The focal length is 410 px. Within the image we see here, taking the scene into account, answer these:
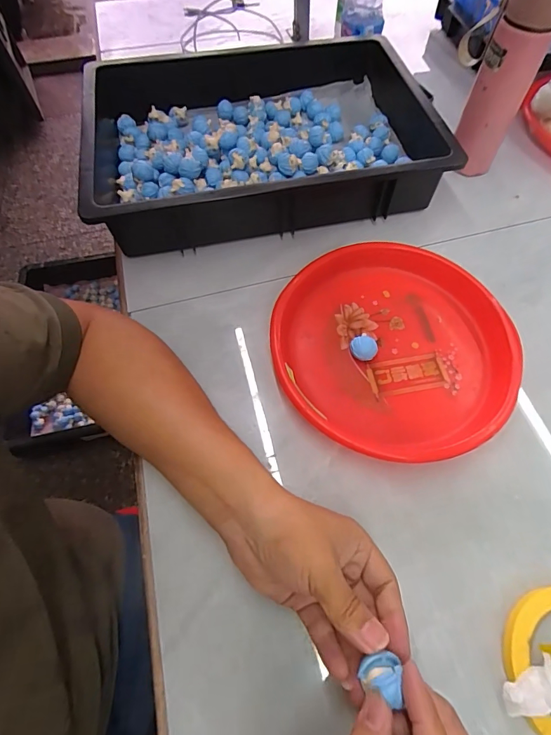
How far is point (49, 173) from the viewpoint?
1583 mm

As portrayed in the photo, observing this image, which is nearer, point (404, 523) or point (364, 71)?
point (404, 523)

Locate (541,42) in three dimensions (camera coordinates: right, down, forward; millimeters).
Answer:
(303, -370, 401)

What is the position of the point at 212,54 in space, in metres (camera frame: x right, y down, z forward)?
(-0.092, -0.456, 0.544)

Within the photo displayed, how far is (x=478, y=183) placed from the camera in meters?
0.56

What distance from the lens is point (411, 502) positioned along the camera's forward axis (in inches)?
15.28

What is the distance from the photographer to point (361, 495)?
0.39 metres

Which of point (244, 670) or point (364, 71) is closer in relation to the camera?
point (244, 670)

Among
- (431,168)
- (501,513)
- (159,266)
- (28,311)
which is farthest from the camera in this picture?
(159,266)

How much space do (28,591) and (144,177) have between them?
45.5cm

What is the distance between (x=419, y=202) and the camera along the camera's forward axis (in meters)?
0.51

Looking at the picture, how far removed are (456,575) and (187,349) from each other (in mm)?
335

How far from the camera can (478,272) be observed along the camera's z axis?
0.48 m

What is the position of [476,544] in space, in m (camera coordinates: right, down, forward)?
(0.178, 0.152, 0.369)

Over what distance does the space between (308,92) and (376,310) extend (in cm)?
40.8

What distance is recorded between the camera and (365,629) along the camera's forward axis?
0.29m

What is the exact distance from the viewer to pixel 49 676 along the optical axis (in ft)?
1.18

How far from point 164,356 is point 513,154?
2.020ft

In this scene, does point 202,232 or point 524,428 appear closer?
point 524,428

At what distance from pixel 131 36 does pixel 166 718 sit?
3.376 feet

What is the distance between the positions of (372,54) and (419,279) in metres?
0.39

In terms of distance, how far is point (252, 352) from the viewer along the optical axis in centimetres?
45.4

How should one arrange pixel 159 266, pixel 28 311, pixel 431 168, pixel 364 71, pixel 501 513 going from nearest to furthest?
pixel 28 311 → pixel 501 513 → pixel 431 168 → pixel 159 266 → pixel 364 71
